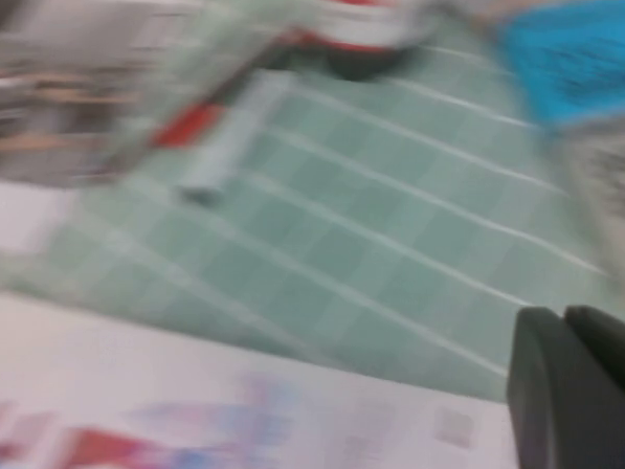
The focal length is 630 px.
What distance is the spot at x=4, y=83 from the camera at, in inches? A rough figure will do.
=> 19 inches.
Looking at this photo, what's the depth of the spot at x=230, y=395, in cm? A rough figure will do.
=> 31 centimeters.
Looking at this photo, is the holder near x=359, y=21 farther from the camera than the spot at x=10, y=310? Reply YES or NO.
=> YES.
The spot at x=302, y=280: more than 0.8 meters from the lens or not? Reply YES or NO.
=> NO.
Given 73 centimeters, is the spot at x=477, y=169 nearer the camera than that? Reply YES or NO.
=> YES.
